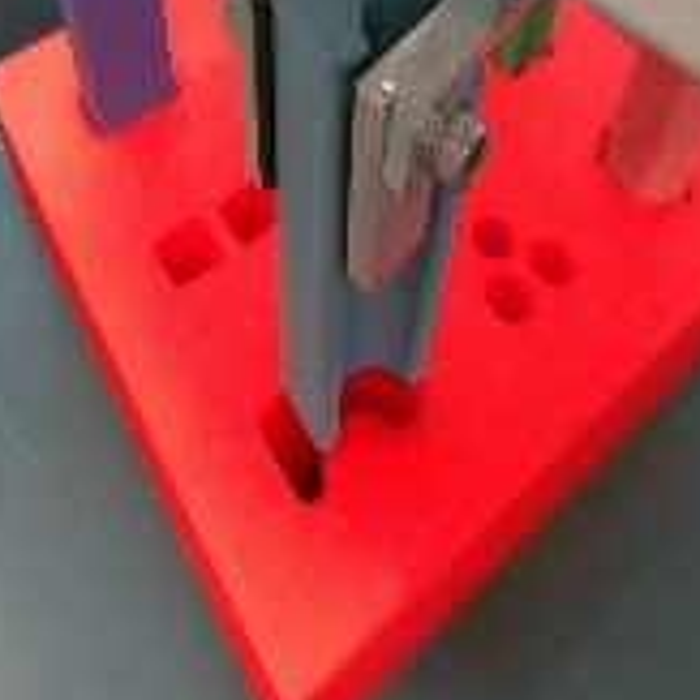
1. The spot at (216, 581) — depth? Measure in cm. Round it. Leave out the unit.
18
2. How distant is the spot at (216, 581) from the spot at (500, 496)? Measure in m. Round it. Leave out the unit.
0.08
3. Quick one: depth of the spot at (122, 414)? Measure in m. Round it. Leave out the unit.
0.25
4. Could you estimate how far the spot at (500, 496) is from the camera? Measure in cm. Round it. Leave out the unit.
19
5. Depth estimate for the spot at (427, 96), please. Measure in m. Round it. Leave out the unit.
0.11
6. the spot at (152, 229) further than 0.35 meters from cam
No.
